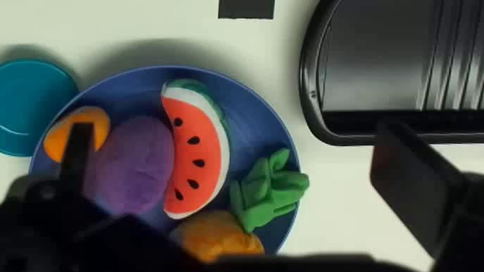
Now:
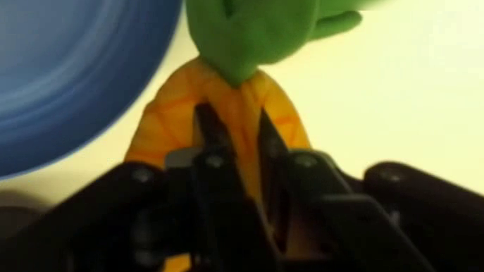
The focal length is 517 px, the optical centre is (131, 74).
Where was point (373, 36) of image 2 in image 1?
hidden
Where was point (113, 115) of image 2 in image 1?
hidden
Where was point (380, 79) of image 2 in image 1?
hidden
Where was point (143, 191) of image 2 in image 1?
on the gripper
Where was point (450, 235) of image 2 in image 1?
on the gripper
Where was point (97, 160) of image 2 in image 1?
out of view
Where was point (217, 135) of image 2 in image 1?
on the gripper
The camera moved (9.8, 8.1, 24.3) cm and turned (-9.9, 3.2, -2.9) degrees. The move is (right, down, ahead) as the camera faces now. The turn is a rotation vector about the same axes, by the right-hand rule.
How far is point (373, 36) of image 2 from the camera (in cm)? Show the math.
Same point in image 1: hidden, so can't triangulate
Depth by eye: about 31.3 cm
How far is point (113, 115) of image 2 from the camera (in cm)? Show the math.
Same point in image 1: hidden, so can't triangulate
Depth by eye: about 28.5 cm
